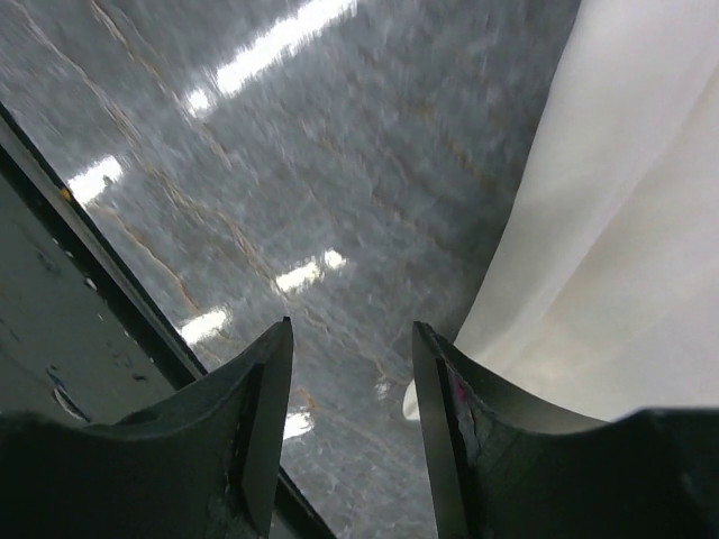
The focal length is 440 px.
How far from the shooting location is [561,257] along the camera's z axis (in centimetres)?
16.9

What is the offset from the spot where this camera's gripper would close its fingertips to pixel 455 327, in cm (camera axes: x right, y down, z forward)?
(4.4, 0.4, 4.1)

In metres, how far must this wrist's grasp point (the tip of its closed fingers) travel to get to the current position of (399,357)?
0.059

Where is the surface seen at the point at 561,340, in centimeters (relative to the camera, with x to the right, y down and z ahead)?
(8.6, 3.0, 18.4)

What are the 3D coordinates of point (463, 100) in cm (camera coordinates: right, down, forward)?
(3.7, -6.0, 15.4)

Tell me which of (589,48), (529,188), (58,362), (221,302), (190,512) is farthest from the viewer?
(58,362)

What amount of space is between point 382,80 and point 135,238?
0.130 meters

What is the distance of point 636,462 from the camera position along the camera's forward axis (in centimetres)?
3.6

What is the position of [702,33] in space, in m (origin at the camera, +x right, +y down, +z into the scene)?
(0.107, -0.073, 0.135)

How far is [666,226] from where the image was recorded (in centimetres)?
15.8

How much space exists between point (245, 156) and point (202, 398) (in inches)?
4.57

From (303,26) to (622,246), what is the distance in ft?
0.465

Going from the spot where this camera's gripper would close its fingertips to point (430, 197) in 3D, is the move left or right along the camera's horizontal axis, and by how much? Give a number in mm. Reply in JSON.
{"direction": "right", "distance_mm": 30}

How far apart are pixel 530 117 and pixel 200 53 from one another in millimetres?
122

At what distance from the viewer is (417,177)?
0.548 feet

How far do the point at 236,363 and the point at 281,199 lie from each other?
0.299 ft

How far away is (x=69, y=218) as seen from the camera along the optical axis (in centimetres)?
20.3

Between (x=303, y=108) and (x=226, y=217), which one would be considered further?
(x=226, y=217)

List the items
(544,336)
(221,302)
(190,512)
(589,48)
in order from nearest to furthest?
(190,512) → (589,48) → (544,336) → (221,302)

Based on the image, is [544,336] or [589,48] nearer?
[589,48]

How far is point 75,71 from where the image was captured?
0.568 feet

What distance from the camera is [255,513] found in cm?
9.4

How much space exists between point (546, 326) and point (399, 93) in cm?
11.0

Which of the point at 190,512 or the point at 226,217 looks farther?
the point at 226,217

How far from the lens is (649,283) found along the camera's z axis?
168 millimetres

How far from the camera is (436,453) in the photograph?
0.349ft

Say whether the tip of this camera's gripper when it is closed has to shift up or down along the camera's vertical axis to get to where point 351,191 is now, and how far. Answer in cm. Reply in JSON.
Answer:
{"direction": "up", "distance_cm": 5.2}
